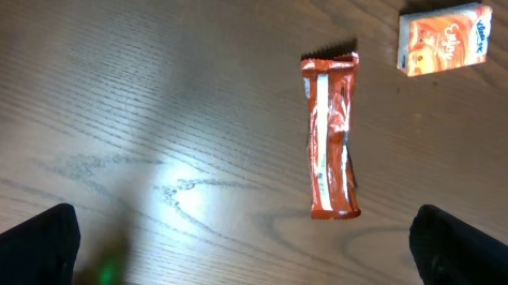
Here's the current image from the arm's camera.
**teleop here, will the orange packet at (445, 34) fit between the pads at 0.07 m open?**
Yes.

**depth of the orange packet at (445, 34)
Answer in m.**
0.296 m.

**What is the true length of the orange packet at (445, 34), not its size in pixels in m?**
0.076 m.

